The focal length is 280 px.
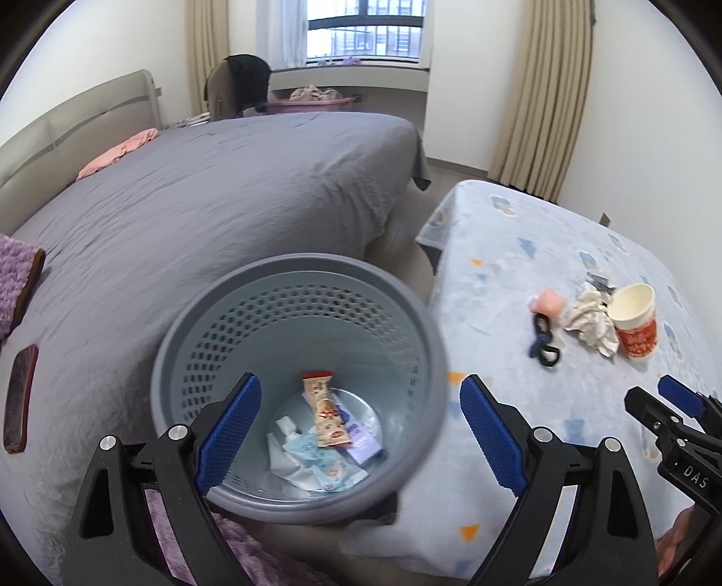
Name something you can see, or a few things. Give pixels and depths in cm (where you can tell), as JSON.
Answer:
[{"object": "grey perforated basket", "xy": [225, 315], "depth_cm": 29.1}, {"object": "dark phone", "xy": [17, 397]}, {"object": "purple fluffy cloth", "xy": [14, 280]}, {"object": "grey bed", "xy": [203, 193], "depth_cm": 41.4}, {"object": "snack wrapper", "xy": [325, 414], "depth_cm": 37.7}]

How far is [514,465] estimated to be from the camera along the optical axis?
6.1 centimetres

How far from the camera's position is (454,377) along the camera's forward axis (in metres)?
0.22

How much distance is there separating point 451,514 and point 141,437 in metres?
0.30

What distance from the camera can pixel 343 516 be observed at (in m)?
0.14

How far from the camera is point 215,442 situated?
0.07m

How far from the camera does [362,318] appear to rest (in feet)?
1.09

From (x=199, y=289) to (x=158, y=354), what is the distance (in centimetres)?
9.8

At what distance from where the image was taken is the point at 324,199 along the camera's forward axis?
18.96 inches

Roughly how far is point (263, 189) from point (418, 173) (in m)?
0.86

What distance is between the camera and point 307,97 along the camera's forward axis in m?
1.77

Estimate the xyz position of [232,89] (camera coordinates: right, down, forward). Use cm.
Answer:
(-86.5, -142.4, 129.1)

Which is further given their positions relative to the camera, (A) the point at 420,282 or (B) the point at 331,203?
(A) the point at 420,282

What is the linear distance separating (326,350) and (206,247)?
22.0cm

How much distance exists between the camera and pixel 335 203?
0.51m

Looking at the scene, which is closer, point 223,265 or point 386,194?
point 223,265

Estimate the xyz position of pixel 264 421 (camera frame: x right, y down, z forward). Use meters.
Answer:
(-0.154, 0.189, 0.390)

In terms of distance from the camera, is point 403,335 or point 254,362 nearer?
point 403,335
